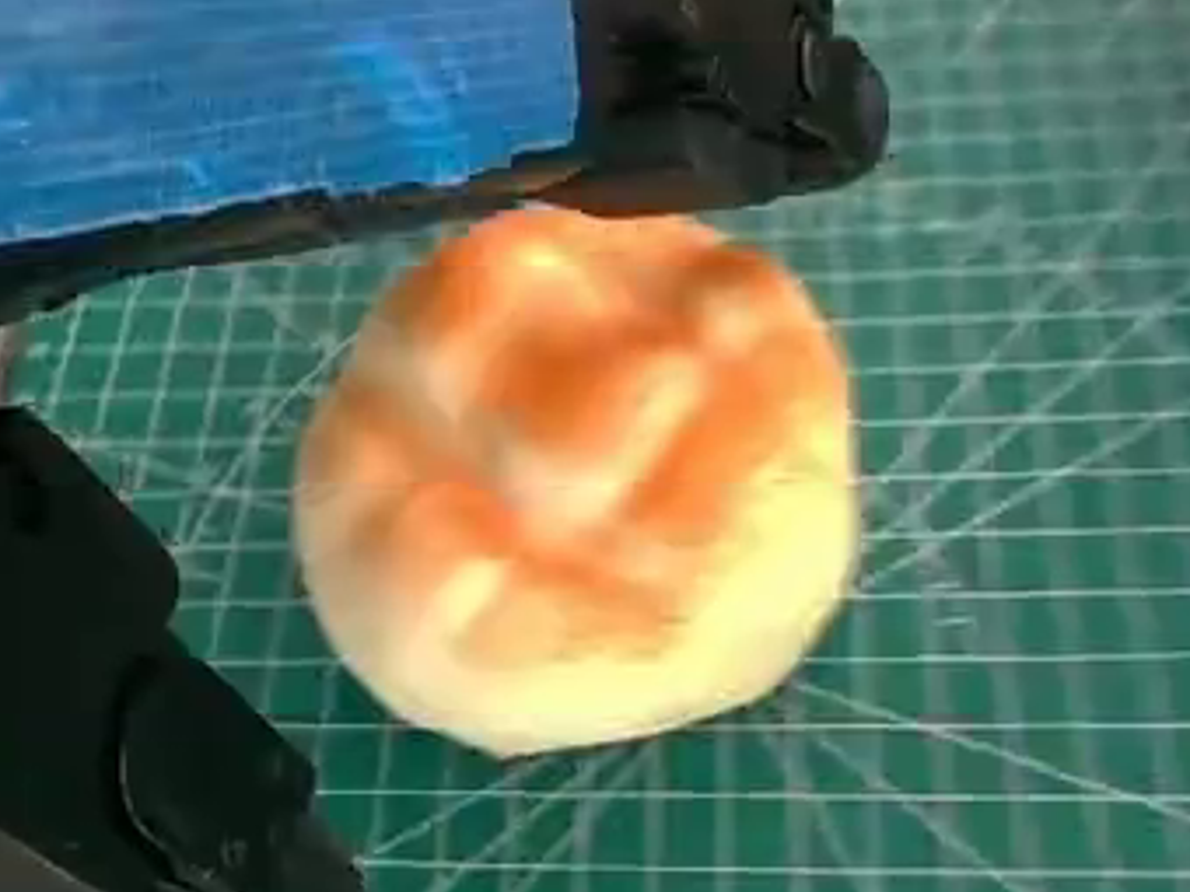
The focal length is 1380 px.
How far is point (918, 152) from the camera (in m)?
0.242
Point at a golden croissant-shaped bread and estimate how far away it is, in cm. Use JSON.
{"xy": [575, 519], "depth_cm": 16.6}
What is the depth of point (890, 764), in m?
0.185
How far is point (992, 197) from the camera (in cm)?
23.4
